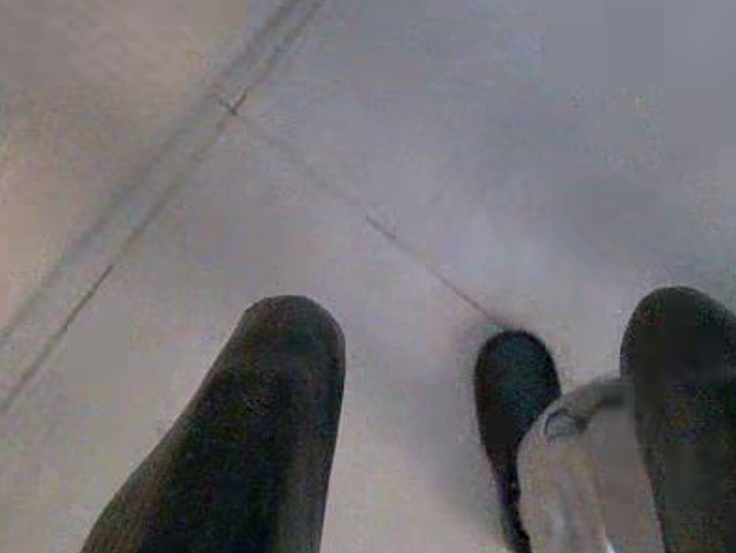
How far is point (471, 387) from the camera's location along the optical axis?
2.042 ft

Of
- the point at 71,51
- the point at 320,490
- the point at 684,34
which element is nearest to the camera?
the point at 320,490

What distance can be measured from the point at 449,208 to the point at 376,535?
27.9cm

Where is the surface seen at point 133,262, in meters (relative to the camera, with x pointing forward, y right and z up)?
(0.616, -0.186, 0.011)

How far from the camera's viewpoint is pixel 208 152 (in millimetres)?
606

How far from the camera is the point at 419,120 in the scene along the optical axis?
60.4cm

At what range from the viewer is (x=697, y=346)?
3.18 inches

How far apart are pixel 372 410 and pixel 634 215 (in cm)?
27.1

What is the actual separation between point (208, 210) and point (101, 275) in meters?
0.099

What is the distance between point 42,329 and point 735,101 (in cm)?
59.1

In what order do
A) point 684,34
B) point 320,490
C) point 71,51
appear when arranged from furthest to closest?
point 684,34, point 71,51, point 320,490

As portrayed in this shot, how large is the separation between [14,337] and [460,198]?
1.232 feet

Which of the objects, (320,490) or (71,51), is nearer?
(320,490)

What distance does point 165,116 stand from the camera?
0.597m

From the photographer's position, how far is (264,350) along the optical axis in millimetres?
85

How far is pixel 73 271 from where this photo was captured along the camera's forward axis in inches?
24.05

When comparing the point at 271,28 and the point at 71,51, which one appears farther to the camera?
the point at 271,28

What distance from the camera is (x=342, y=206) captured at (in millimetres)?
611

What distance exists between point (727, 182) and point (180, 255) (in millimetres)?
452

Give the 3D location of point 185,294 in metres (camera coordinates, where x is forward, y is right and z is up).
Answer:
(0.617, -0.146, -0.015)

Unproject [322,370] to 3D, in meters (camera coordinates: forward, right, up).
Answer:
(0.087, -0.005, -0.011)

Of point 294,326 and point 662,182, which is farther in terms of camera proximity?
point 662,182

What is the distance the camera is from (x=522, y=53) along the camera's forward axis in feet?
1.960
